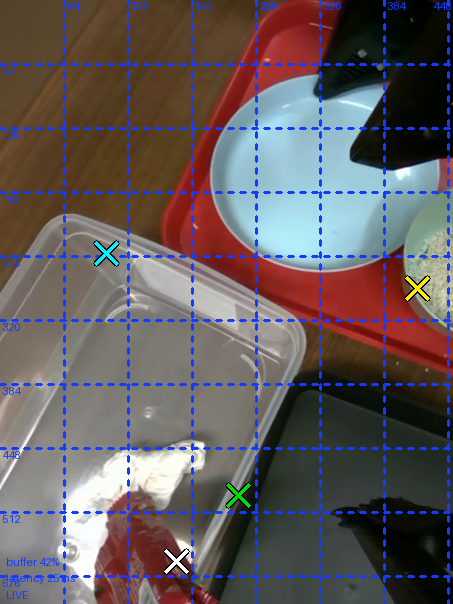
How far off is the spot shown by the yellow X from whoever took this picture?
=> approximately 12.5 inches
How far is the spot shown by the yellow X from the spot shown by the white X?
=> approximately 10.0 inches
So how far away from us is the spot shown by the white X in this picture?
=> approximately 8.0 inches
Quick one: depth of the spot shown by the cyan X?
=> approximately 11.4 inches
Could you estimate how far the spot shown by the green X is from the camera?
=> approximately 11.2 inches
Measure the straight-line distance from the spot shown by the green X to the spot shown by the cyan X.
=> approximately 7.8 inches
